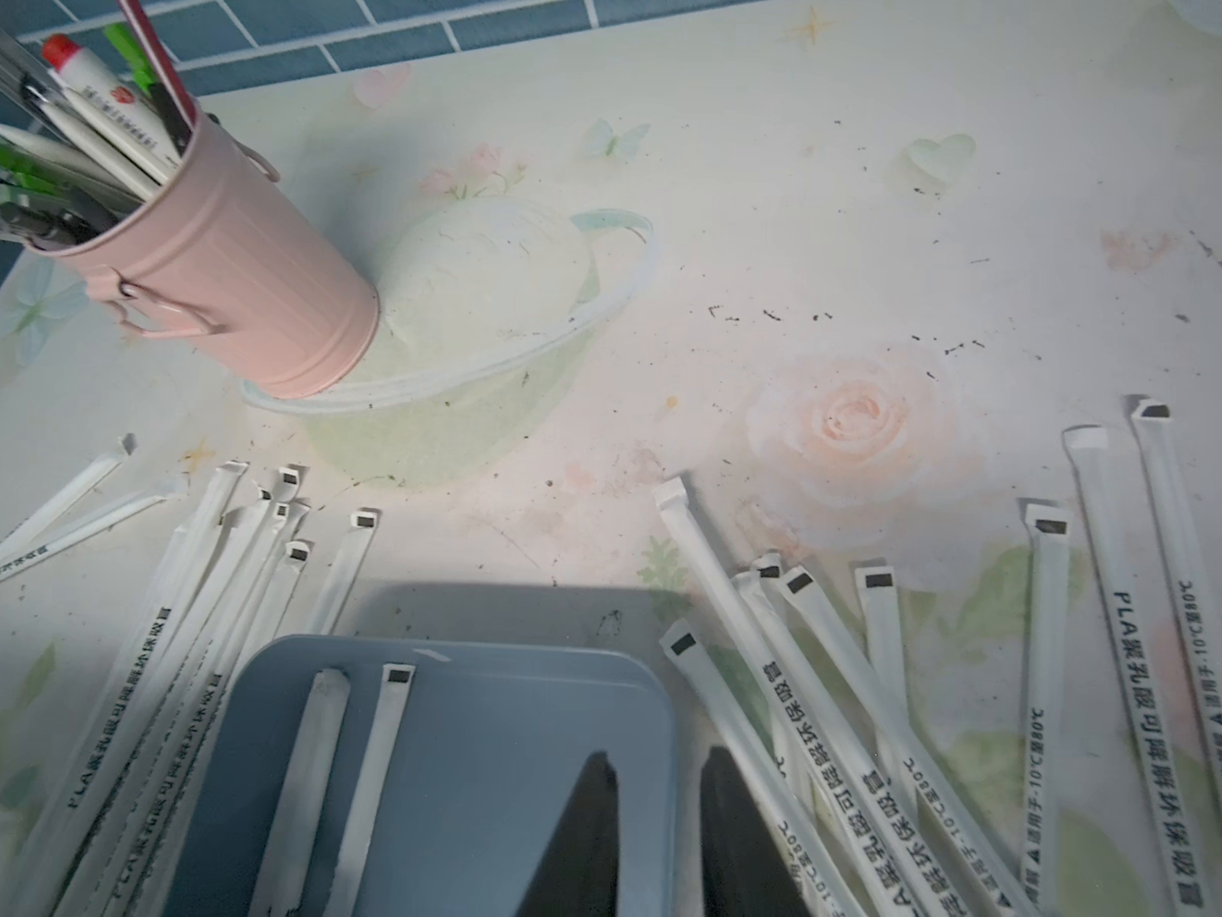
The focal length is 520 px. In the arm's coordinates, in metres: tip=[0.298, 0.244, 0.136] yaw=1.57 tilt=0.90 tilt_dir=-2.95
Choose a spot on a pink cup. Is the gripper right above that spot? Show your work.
Pink cup: pixel (218, 262)
Where the gripper would land: (718, 743)
Offset right in the picture ≈ -0.220 m
Offset up in the picture ≈ 0.192 m
Picture right, in the arm's axes = (cos(yaw), sin(yaw)) = (cos(1.57), sin(1.57)) = (0.001, 1.000)
Picture up, in the arm's axes = (-sin(yaw), cos(yaw)) = (-1.000, 0.001)
Move = offset right * picture right + offset up * picture up = -0.220 * (0.001, 1.000) + 0.192 * (-1.000, 0.001) = (-0.192, -0.220) m
Target = tip + move = (0.298, 0.244) + (-0.192, -0.220) = (0.106, 0.024) m
Distance to move = sqrt((-0.192)^2 + (-0.220)^2) = 0.292 m
Lined up (within 0.02 m)? 0.292 >= 0.02, so no
